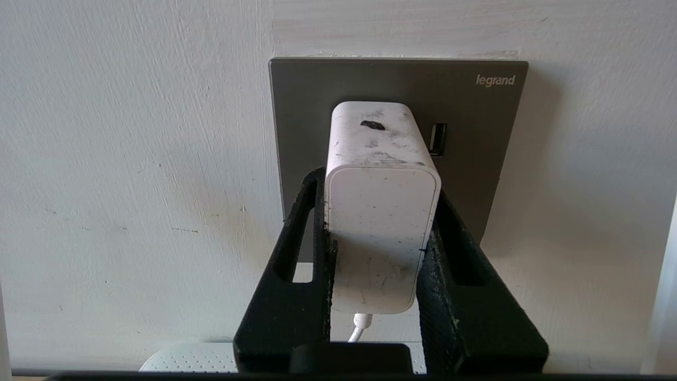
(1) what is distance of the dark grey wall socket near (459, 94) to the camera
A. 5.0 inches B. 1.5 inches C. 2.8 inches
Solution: A
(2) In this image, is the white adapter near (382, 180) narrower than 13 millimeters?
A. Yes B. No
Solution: B
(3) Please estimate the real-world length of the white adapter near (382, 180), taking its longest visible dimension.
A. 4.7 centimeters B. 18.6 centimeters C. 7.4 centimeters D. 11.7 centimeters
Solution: C
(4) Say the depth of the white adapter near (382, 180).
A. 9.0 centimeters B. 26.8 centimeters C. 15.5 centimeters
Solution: A
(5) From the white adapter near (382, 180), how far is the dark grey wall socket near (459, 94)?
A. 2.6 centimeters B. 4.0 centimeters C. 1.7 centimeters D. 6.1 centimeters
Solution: D
